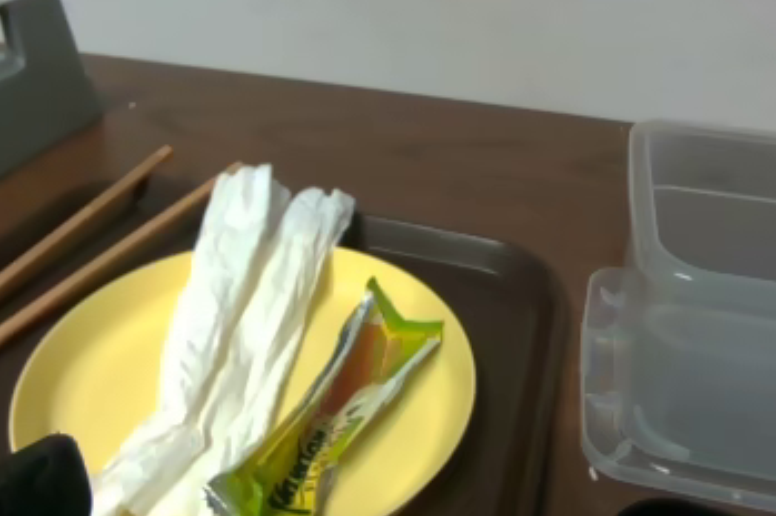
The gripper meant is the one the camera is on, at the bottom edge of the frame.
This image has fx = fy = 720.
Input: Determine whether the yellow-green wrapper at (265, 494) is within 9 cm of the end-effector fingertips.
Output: nope
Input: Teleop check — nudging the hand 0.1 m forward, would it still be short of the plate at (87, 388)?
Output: yep
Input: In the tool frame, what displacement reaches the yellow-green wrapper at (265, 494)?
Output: left 6.0 cm, down 11.5 cm, forward 12.0 cm
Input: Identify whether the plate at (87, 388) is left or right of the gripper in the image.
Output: left
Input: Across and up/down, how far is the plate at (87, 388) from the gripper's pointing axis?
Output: left 14.7 cm, down 11.2 cm
